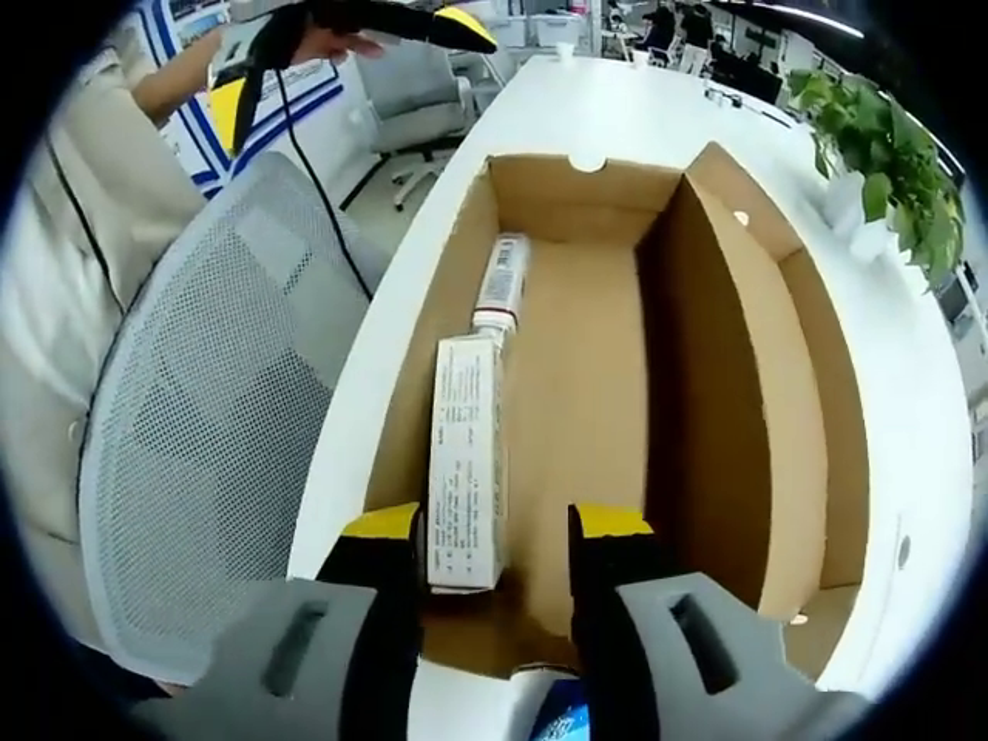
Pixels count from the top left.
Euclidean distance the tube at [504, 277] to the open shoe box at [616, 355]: 96 mm
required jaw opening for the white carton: 30 mm
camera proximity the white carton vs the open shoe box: the white carton
